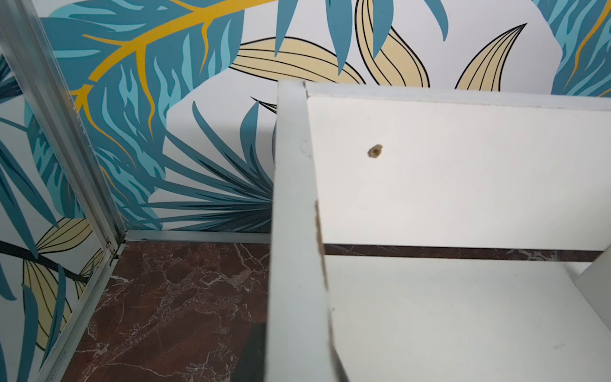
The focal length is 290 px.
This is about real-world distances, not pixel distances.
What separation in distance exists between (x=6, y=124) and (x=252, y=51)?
0.291 m

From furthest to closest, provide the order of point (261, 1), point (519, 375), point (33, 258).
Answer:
point (33, 258) > point (261, 1) > point (519, 375)

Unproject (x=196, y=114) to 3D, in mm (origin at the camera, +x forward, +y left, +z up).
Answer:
(387, 151, 99)

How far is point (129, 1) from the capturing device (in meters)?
0.296

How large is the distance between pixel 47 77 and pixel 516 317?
48.7 cm

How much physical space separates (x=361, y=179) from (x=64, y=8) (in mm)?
384

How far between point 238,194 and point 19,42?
319 mm

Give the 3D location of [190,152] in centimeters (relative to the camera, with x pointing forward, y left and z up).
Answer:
(42.5, 17.5, 5.4)

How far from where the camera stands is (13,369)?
339 mm

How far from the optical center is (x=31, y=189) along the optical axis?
13.51 inches

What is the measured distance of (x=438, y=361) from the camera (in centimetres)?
15.8

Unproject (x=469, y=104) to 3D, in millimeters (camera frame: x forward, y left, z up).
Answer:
(115, -63, 32)

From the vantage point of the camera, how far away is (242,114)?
393 mm

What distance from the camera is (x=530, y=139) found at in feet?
0.419

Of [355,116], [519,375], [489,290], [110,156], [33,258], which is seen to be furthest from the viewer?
[110,156]

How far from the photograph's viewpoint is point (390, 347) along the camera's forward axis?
159 mm

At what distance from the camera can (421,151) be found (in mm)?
128

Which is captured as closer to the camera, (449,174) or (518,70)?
(449,174)

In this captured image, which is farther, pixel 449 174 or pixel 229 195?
pixel 229 195

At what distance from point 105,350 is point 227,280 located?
169 mm

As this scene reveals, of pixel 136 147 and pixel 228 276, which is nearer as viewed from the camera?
pixel 136 147

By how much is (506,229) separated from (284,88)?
14.0 centimetres

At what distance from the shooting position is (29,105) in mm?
326
